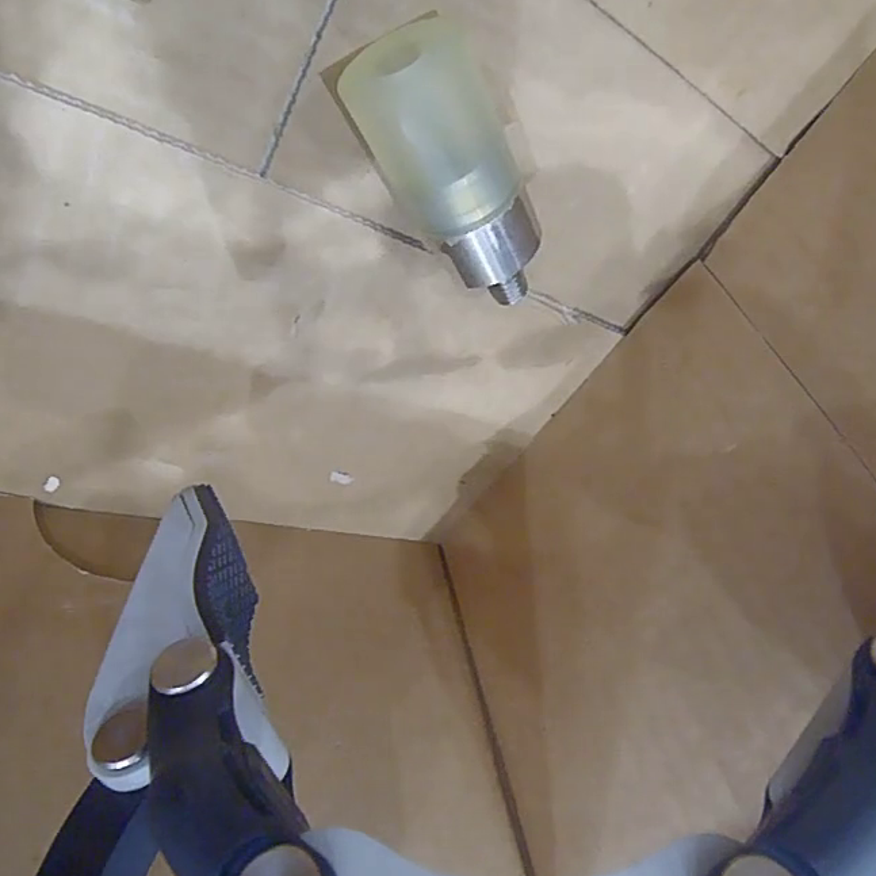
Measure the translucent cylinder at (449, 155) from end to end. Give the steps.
Real size ≈ 6.1 cm
Opposite edges: (382, 35), (526, 291)
Size in pixels = √((526 − 382)² + (291 − 35)²) = 294 px
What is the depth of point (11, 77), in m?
0.107
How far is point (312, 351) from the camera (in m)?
0.172
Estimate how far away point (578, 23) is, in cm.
12.8
